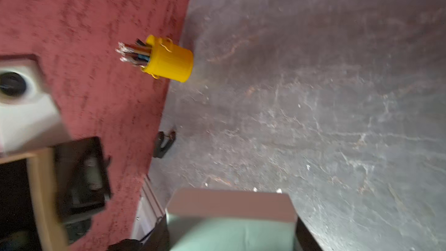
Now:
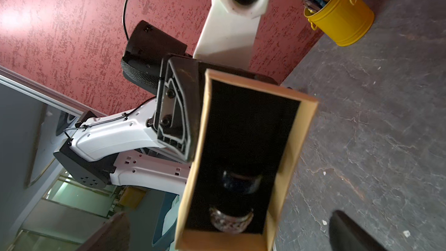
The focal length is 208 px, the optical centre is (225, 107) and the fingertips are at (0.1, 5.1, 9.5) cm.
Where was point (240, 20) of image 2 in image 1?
[28, 108]
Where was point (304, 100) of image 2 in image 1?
[28, 156]
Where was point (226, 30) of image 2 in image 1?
[22, 121]
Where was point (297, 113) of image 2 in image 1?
[27, 168]
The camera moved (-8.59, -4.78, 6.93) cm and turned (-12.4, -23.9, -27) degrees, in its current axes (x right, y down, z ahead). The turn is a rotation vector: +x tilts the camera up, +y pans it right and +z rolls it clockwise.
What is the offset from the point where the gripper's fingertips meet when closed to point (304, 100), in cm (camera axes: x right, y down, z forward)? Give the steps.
Match in image 1: (28, 156)
Lens distortion: small
With the camera's turn undone = (28, 156) rotated by (12.4, 23.9, 27) degrees = (156, 49)
Parallax in x = 156 - 304 = -148 px
Pixels from centre = 156 - 225 = -69 px
Depth = (focal length · move right - pixels from centre · move ahead) / parallax = (208 · (-8.59) - (-69) · 6.93) / (-148) = (-1786.72 - (-478.17)) / (-148) = -1308.55 / (-148) = 8.8 cm
Right of the camera = (x - centre x) · depth / focal length = (304 - 225) · 8.8 / 208 = 3.3 cm
Down from the camera = (y - centre y) · depth / focal length = (100 - 107) · 8.8 / 208 = -0.3 cm
From the fingertips = (right, down, depth) - fingertips = (3.3, -0.3, 8.8) - (0.1, 5.1, 9.5) = (3.2, -5.4, -0.7) cm
Between the fingers? no
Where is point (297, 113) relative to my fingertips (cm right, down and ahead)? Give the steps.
Match in image 1: (27, 168)
Lens distortion: small
With the camera's turn undone = (27, 168) rotated by (12.4, 23.9, 27) degrees = (153, 58)
Parallax in x = 153 - 297 = -144 px
Pixels from centre = 153 - 225 = -72 px
Depth = (focal length · move right - pixels from centre · move ahead) / parallax = (208 · (-8.59) - (-72) · 6.93) / (-144) = (-1786.72 - (-498.96)) / (-144) = -1287.76 / (-144) = 8.9 cm
Right of the camera = (x - centre x) · depth / focal length = (297 - 225) · 8.9 / 208 = 3.1 cm
Down from the camera = (y - centre y) · depth / focal length = (113 - 107) · 8.9 / 208 = 0.3 cm
From the fingertips = (right, down, depth) - fingertips = (3.1, 0.3, 8.9) - (0.1, 5.1, 9.5) = (3.0, -4.8, -0.6) cm
Between the fingers? no
